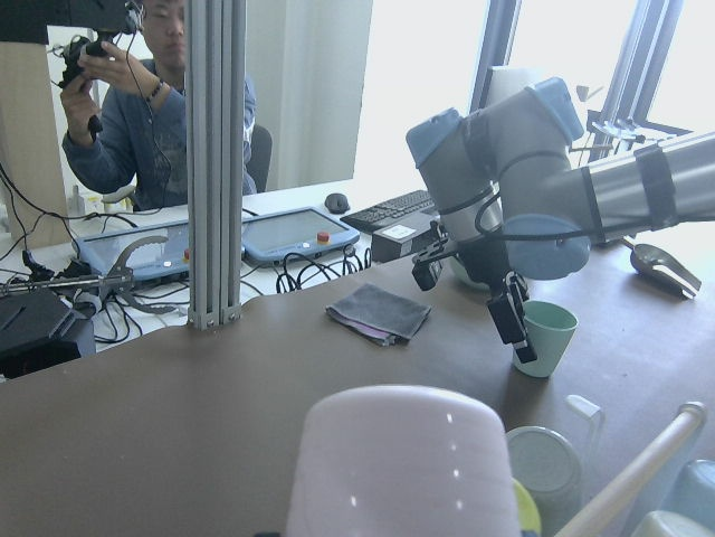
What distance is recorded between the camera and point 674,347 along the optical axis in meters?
0.824

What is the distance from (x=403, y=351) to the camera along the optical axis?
0.722 meters

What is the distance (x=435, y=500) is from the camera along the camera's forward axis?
3.80 inches

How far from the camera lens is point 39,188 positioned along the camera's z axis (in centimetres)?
107.2

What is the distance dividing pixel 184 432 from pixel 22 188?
31.17 inches

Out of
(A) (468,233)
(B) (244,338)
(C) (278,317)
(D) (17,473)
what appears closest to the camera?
(D) (17,473)

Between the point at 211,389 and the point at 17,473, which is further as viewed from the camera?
the point at 211,389

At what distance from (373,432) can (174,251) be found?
1.055 meters

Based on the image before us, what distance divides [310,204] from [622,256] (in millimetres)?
829

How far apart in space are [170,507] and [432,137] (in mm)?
465

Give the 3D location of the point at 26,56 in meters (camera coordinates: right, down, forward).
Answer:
(-0.626, -0.406, 0.975)

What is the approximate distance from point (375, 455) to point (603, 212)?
447 mm

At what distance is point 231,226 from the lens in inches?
26.76

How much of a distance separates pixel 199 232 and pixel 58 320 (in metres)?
0.213

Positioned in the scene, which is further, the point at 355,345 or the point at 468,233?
the point at 355,345

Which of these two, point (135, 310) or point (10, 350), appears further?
point (135, 310)

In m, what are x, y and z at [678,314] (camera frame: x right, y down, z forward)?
(0.578, 0.078, 0.935)

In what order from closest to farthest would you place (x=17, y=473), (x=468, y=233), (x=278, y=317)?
1. (x=17, y=473)
2. (x=468, y=233)
3. (x=278, y=317)

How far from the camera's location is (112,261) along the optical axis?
1.024 metres

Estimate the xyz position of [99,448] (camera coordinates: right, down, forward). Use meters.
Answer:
(-0.252, 0.172, 0.507)

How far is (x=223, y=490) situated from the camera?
1.576 ft

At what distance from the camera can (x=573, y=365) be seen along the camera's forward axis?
743mm

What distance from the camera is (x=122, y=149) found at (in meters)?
1.477
